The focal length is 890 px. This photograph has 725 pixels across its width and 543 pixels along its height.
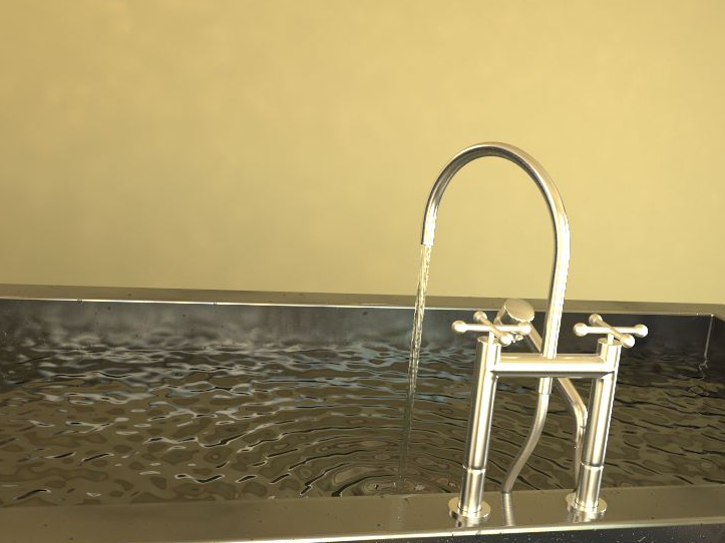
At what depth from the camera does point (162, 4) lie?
4.02 meters

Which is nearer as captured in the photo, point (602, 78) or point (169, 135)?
point (169, 135)

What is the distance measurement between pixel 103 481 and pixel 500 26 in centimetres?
355

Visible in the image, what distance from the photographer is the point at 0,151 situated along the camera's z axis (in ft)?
13.2

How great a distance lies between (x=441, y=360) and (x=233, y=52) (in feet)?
8.33

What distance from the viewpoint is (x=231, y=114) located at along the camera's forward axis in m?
4.21

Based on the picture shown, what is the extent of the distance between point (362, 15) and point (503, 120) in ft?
2.98

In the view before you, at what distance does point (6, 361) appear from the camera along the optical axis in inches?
71.5

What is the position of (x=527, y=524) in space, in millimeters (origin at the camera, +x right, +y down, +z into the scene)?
(206, 314, 1120)

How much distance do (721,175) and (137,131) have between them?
10.3 feet

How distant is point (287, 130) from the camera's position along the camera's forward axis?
4.28 m

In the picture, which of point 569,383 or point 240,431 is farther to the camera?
point 240,431

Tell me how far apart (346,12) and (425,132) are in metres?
0.71

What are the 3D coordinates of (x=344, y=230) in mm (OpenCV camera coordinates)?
(-90, -205, 4471)

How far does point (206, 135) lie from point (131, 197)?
1.49ft

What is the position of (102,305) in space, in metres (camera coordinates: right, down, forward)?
(-0.55, 0.07, 1.90)

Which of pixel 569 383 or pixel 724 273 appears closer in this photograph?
pixel 569 383

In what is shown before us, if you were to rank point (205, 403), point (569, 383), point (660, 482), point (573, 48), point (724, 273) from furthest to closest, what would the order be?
1. point (724, 273)
2. point (573, 48)
3. point (205, 403)
4. point (660, 482)
5. point (569, 383)

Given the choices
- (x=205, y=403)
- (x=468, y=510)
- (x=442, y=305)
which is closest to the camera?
(x=468, y=510)

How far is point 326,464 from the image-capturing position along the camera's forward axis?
1491 mm

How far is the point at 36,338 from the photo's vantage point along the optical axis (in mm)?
1891

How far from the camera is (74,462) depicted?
1.42 m

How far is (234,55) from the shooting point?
4.14 metres
